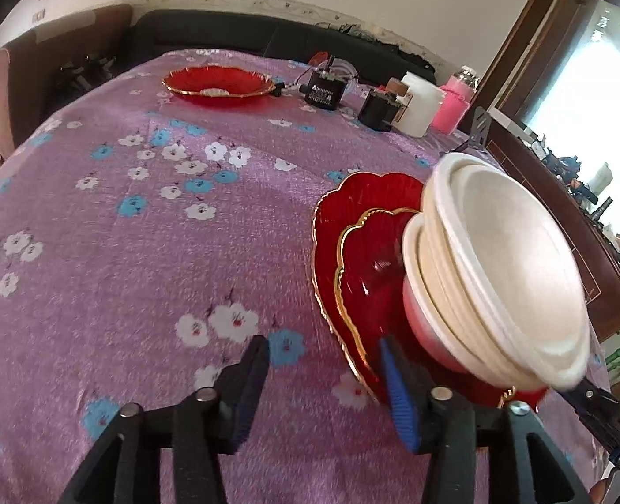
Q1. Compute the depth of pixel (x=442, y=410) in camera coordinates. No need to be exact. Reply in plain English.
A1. Roughly 6cm from the viewpoint.

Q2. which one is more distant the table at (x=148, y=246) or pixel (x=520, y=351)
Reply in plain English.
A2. The table at (x=148, y=246), it's more distant.

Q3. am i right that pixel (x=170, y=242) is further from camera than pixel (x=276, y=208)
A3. No.

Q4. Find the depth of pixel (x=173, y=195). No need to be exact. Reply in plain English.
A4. Estimated at 18cm.

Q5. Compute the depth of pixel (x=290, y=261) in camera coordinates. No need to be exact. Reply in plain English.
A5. Pixel (x=290, y=261) sits about 18cm away.

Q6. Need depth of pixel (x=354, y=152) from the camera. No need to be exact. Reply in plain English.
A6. Approximately 31cm.

